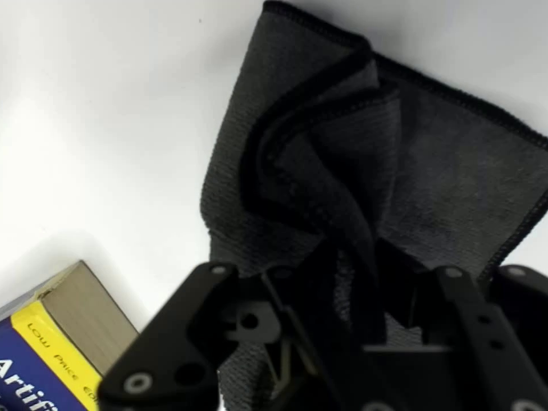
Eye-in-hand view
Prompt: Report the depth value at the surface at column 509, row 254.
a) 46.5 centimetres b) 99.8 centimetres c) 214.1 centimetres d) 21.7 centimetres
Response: d

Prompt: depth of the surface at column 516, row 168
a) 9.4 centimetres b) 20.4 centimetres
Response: b

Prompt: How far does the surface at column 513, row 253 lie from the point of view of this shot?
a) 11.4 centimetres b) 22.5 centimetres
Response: b

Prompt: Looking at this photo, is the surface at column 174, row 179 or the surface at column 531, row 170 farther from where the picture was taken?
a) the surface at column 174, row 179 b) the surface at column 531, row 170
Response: a

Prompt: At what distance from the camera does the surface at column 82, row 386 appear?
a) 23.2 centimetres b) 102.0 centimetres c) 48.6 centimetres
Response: a

